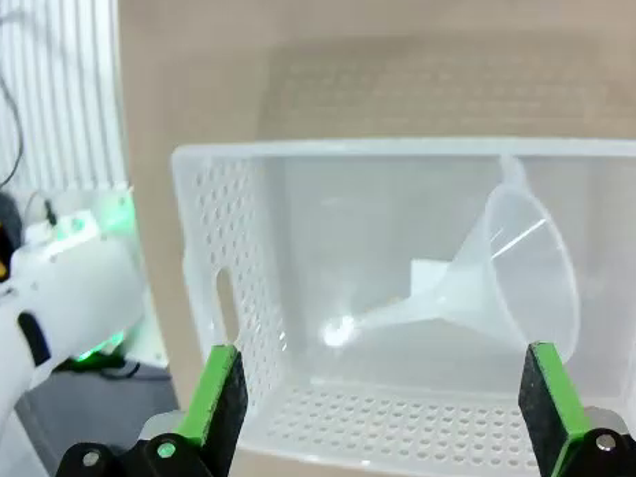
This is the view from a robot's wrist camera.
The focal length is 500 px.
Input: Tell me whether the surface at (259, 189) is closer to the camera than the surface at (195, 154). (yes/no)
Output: no
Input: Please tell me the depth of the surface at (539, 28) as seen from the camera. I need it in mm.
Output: 242 millimetres
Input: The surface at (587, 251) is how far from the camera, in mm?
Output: 275 millimetres
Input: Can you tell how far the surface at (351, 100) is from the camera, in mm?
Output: 295 millimetres
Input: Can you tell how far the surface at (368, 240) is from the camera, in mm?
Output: 324 millimetres
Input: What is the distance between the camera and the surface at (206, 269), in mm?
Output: 289 millimetres
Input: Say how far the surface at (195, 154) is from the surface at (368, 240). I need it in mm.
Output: 127 millimetres
